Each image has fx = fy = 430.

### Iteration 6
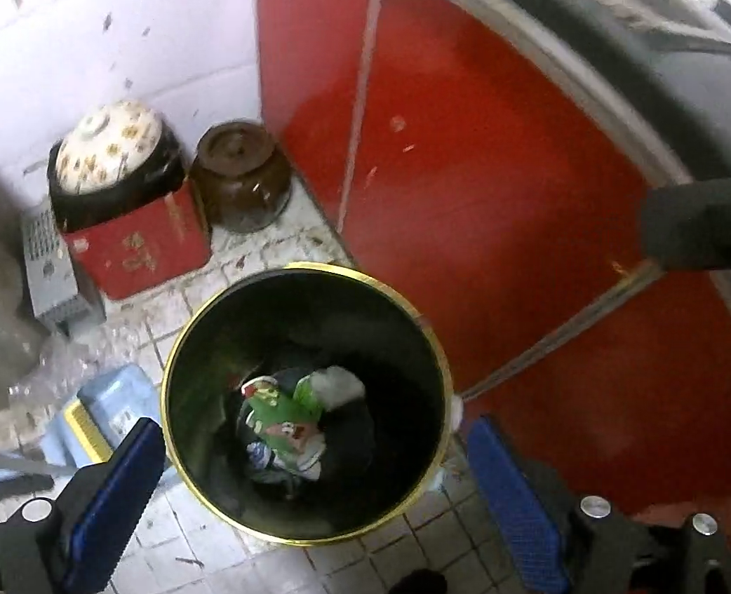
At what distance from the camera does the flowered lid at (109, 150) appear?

60.6 cm.

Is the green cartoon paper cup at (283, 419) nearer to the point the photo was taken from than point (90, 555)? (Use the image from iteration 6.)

No.


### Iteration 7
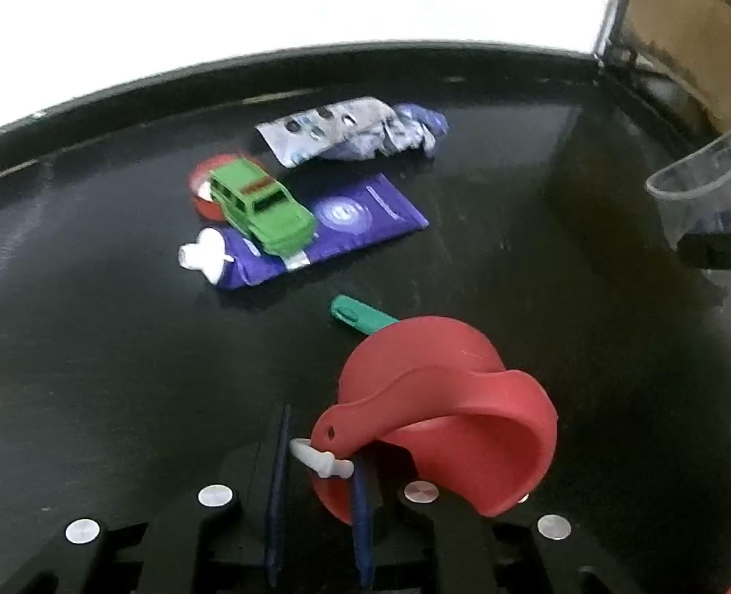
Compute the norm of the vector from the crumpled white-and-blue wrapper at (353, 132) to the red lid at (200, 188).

10.6 cm.

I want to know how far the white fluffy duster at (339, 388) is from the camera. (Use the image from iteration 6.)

52.9 cm.

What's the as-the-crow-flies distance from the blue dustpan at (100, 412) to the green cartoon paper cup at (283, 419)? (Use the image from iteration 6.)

48.6 cm.

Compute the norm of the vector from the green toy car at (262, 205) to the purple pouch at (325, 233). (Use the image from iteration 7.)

4.0 cm.

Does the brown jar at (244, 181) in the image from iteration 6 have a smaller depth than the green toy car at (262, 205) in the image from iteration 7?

No.

